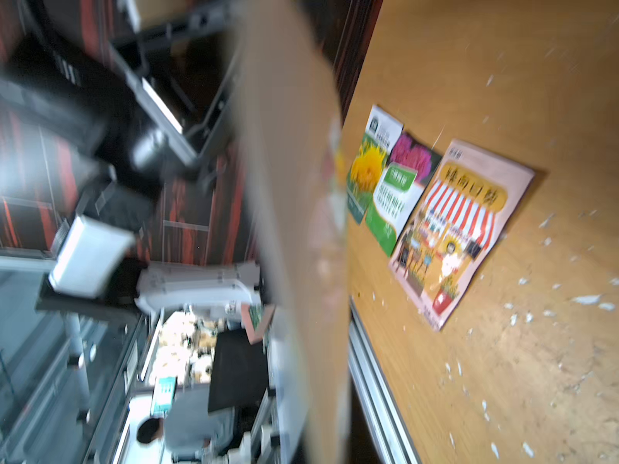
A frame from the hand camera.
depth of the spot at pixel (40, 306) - 37 cm
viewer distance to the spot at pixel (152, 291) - 44 cm
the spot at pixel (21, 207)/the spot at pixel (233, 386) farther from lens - the spot at pixel (233, 386)
